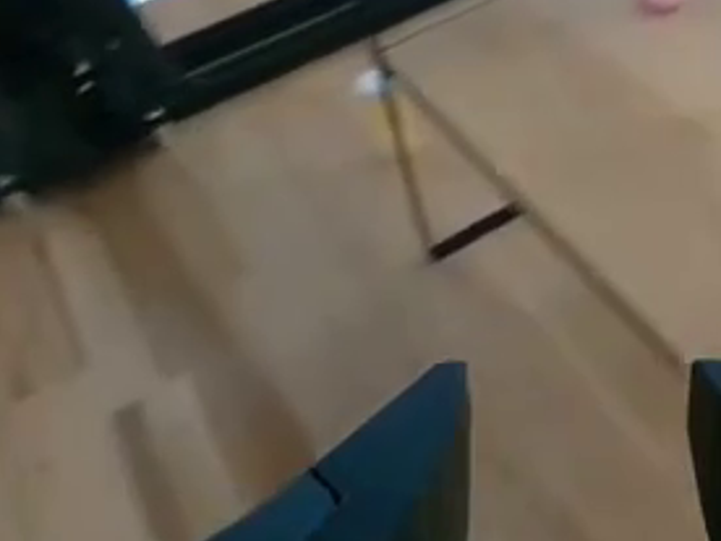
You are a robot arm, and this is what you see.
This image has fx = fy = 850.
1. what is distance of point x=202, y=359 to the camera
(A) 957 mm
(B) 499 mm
(B) 499 mm
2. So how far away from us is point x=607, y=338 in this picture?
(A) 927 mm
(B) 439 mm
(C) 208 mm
(B) 439 mm
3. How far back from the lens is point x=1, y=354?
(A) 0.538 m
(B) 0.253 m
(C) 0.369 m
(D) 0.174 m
(A) 0.538 m
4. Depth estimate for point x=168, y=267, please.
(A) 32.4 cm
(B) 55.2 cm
(B) 55.2 cm
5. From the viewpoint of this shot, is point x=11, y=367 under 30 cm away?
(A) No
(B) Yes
(A) No
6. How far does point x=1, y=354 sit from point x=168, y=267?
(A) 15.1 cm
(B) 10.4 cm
(B) 10.4 cm
